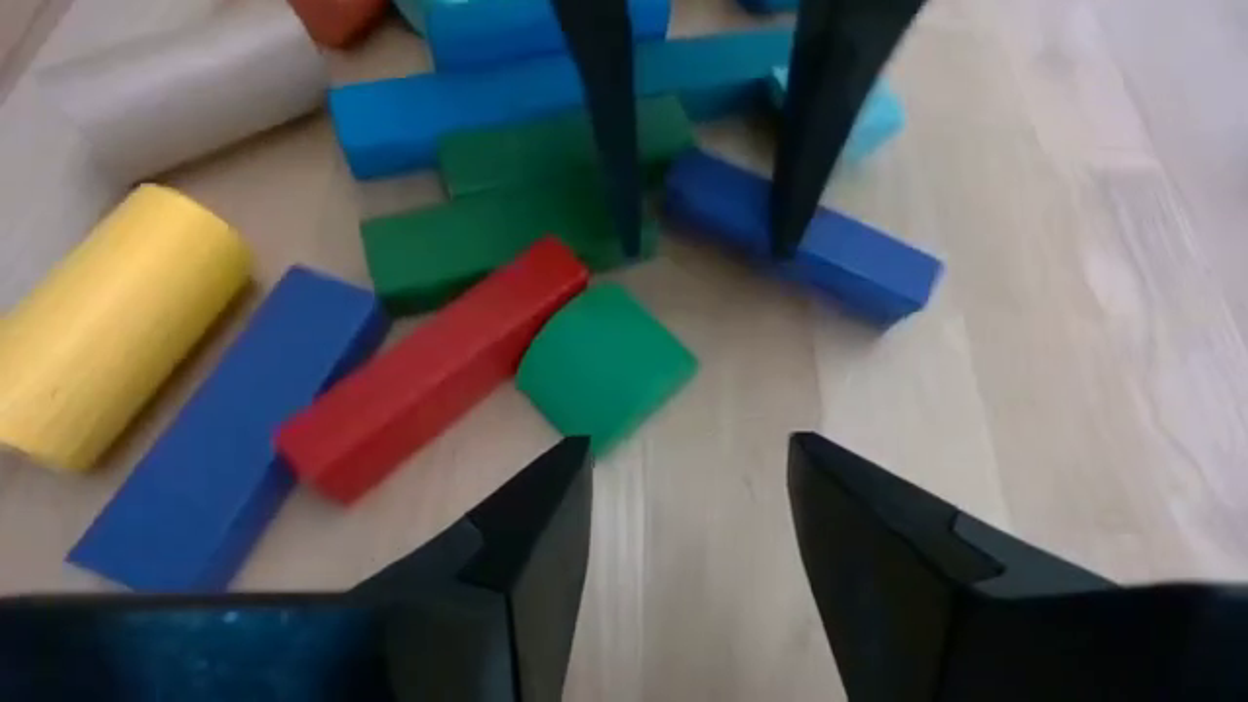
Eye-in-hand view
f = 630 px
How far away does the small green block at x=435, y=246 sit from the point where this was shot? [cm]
16.0 centimetres
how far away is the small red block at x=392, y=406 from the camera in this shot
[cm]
13.1 centimetres
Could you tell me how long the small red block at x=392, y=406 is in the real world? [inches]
3.0 inches
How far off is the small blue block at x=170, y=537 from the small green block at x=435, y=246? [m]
0.084 metres
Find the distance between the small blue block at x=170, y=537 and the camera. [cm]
12.2 centimetres
